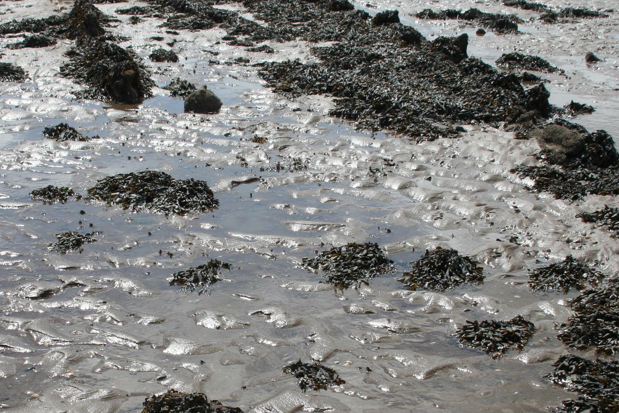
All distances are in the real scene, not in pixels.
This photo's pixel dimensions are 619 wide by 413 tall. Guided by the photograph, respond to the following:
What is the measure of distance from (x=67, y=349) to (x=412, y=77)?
10228 millimetres

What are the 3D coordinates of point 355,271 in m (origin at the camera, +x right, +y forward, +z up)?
(0.47, 6.84, -0.68)

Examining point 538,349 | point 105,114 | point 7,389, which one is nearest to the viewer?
point 7,389

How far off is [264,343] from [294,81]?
8350mm

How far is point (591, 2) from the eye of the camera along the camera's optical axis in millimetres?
22156

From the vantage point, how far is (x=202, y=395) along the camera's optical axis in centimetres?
460

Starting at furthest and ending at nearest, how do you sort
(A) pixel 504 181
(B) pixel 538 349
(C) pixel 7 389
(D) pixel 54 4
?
(D) pixel 54 4 > (A) pixel 504 181 > (B) pixel 538 349 > (C) pixel 7 389

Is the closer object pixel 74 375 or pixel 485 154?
pixel 74 375

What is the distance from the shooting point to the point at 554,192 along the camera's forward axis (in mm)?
9084

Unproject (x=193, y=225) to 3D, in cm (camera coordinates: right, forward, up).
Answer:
(-138, 764, -22)

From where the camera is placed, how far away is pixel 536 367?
5.65 meters

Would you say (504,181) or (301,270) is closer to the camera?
(301,270)

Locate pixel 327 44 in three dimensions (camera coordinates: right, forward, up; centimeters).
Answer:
(40, 1642, 391)

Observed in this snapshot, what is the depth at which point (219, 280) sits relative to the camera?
6.51 meters

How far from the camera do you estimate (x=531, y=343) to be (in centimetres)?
595

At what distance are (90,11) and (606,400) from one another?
48.0 feet

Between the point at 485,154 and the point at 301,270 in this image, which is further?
the point at 485,154

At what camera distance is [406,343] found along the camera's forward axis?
5.80 m

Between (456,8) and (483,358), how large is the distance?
56.3 ft

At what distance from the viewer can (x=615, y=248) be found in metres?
7.76

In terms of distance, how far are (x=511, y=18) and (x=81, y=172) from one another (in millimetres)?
14420

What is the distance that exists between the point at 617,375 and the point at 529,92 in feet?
24.5

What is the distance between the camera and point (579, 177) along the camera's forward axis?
375 inches
